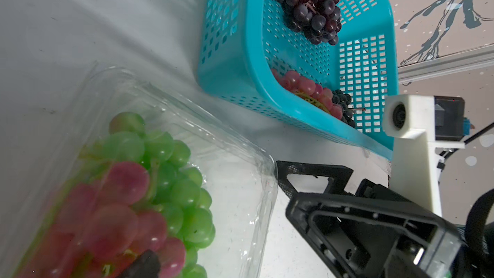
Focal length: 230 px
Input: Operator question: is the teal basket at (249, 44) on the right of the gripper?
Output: No.
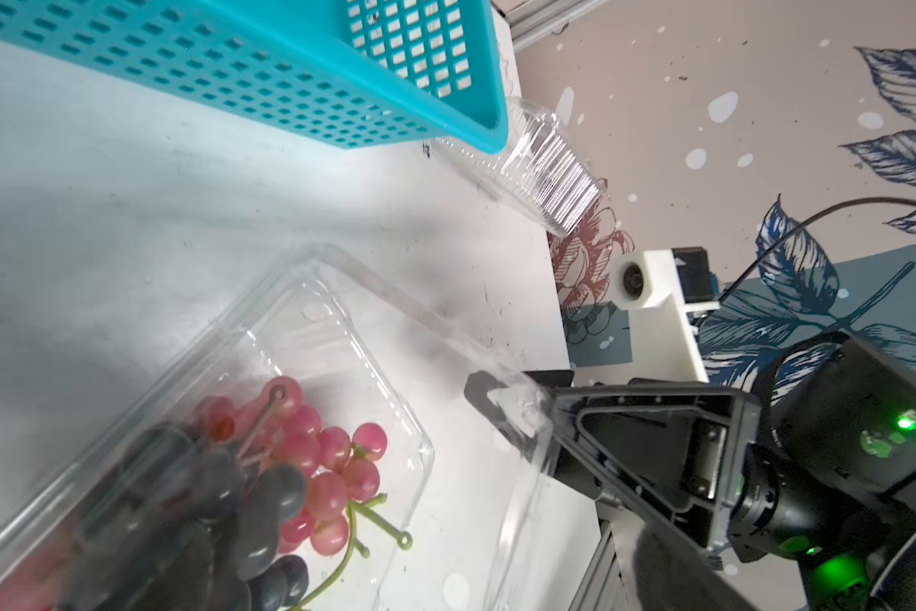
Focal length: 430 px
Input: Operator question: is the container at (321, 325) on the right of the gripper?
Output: No.
